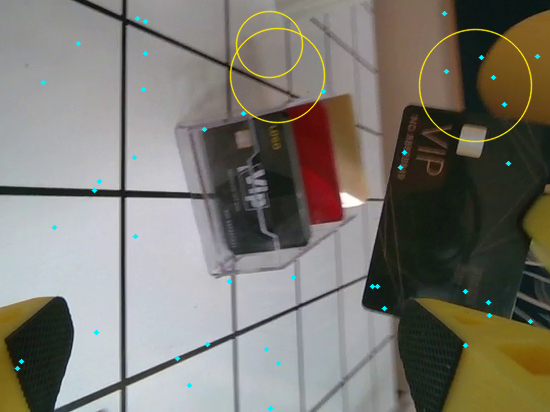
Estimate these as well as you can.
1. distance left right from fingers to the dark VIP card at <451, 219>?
Just about 85 millimetres to the right.
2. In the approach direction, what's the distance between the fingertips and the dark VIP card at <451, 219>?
Looks like 63 millimetres.
